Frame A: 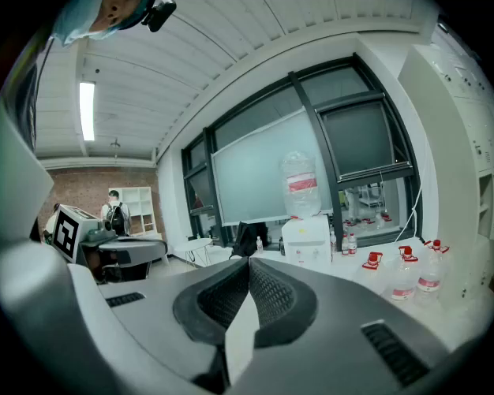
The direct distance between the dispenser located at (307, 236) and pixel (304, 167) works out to 0.46 m.
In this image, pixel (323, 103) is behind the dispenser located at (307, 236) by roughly 0.27 m.
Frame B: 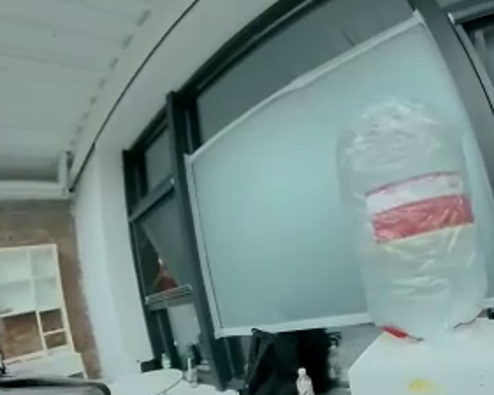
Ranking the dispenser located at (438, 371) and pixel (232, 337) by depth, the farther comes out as pixel (232, 337).
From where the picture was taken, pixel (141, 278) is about 2.57 m away.
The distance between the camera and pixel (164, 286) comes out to 2.30 m.
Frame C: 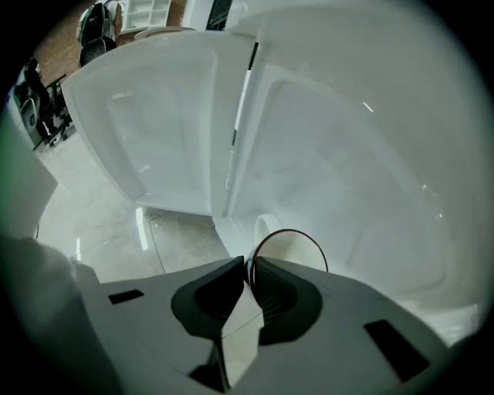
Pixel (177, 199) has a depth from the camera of 0.26 m.
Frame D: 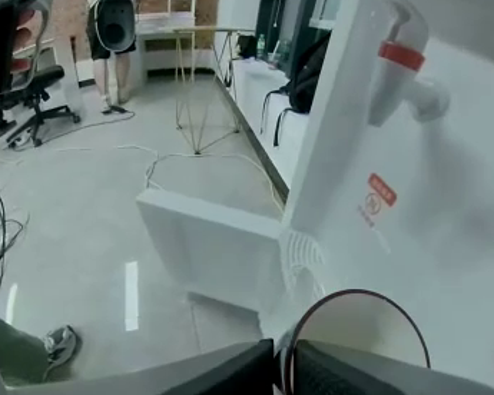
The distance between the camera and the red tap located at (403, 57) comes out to 0.09 m.
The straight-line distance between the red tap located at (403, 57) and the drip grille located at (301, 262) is 0.24 m.
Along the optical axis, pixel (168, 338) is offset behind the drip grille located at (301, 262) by 0.30 m.
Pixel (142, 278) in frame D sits 0.72 m from the camera.
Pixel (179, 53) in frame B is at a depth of 2.02 m.
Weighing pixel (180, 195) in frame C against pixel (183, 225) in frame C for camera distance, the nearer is pixel (180, 195) in frame C.
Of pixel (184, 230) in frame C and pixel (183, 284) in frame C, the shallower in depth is pixel (183, 284) in frame C.
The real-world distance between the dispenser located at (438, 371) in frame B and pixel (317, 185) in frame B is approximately 1.08 m.
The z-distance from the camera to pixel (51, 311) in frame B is 2.77 m.
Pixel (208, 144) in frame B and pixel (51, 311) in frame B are 2.79 m apart.
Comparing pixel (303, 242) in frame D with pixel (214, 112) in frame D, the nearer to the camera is pixel (303, 242) in frame D.
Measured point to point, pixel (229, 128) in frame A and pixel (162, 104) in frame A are 1.38 m apart.
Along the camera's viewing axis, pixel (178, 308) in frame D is 0.64 m out.
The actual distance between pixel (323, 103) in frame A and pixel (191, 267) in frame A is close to 3.51 m.
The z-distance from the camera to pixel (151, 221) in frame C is 0.32 m.
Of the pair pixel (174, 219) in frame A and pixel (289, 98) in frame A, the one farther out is pixel (174, 219) in frame A.
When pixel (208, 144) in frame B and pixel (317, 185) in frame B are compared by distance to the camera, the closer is pixel (317, 185) in frame B.
